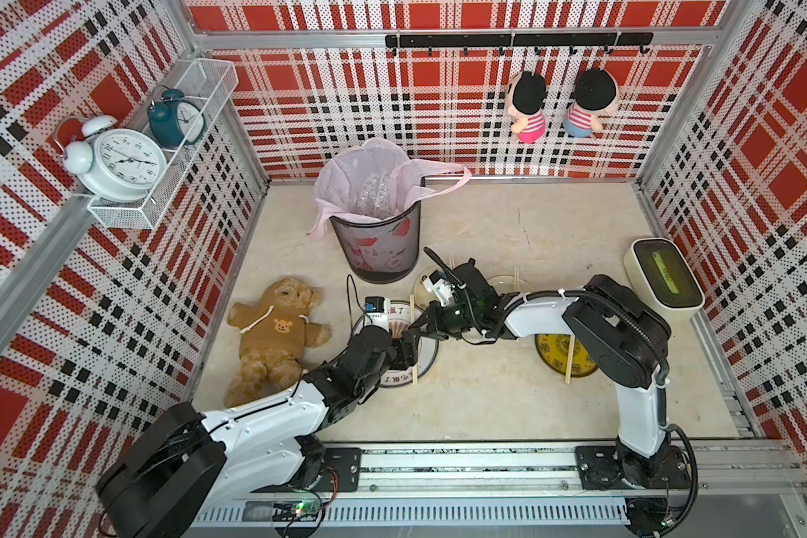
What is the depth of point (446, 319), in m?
0.823
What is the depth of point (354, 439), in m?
0.789
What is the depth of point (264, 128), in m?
1.129
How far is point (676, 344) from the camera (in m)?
0.916
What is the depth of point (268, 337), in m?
0.856
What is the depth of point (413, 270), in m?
1.036
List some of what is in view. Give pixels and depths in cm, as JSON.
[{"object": "black mesh trash bin", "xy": [386, 251], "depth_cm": 89.3}, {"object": "pink plastic bin liner", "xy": [371, 181], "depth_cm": 98.2}, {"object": "doll with striped shirt", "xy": [581, 119], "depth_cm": 100.6}, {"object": "doll with pink dress", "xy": [526, 115], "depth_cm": 98.8}, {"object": "green circuit board", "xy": [308, 510], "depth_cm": 70.3}]
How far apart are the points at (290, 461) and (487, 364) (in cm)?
43.1
